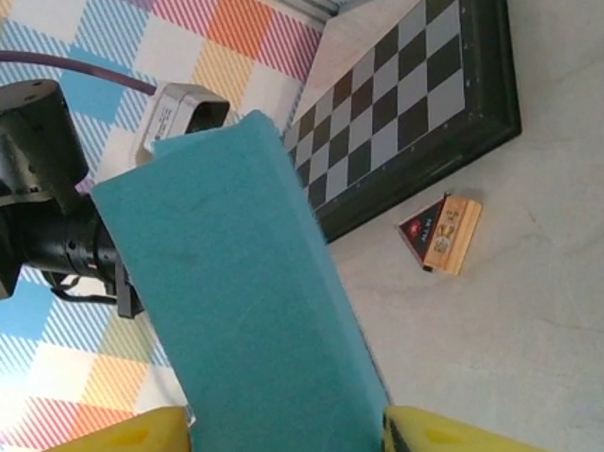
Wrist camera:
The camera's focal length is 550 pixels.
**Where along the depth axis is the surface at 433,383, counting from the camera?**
43.2 cm

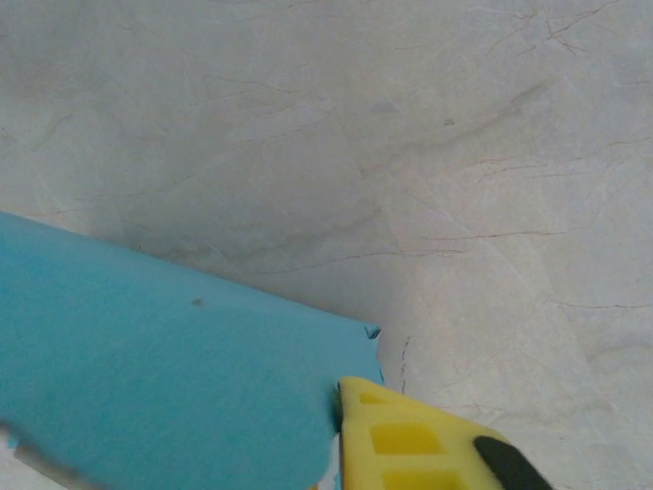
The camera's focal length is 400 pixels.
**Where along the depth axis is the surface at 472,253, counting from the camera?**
19.6 cm

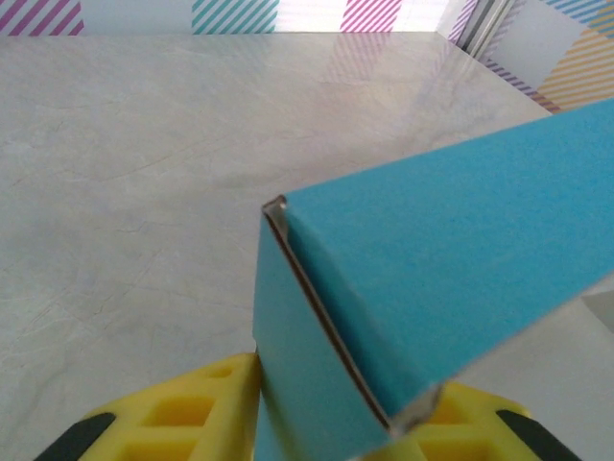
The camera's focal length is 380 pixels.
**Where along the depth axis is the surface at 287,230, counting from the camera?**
6.3 cm

